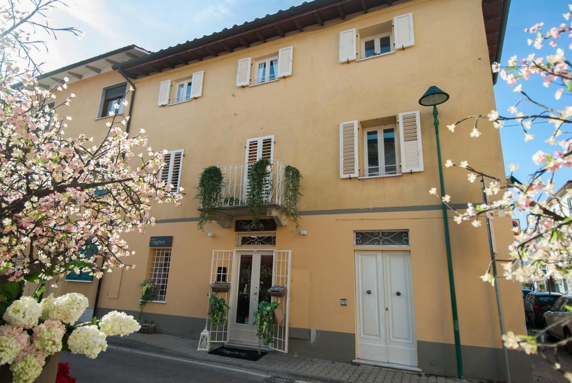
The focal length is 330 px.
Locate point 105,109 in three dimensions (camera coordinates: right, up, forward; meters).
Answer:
(-7.69, 3.51, 14.18)

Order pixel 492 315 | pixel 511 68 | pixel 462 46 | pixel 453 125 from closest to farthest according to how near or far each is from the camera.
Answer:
pixel 511 68 → pixel 453 125 → pixel 492 315 → pixel 462 46

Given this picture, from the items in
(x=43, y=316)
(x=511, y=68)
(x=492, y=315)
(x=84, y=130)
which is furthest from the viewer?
(x=84, y=130)

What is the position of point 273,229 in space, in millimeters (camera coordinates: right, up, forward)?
(-326, -1030, 9008)

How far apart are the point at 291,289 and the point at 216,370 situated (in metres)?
2.51

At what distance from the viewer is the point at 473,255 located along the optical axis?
22.5ft

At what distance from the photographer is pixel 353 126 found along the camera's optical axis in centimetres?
867

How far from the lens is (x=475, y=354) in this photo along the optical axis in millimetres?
6445

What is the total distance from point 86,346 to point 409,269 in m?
6.75

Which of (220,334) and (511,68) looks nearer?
(511,68)

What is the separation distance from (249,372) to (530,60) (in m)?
6.83

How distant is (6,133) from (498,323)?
27.6 feet

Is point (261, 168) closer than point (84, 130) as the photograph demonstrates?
Yes

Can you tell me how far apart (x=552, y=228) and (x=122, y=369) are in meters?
7.43

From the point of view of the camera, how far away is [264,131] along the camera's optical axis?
10.1 meters

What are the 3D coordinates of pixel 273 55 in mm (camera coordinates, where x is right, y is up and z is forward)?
(-393, 4441, 10867)

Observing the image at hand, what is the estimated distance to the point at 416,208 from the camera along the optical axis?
7.56 metres

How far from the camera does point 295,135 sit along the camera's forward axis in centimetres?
952

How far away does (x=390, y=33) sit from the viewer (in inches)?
370

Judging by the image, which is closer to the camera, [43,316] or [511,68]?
[43,316]

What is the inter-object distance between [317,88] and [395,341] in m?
6.84

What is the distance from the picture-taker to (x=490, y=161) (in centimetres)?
715

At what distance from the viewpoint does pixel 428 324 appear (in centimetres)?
688
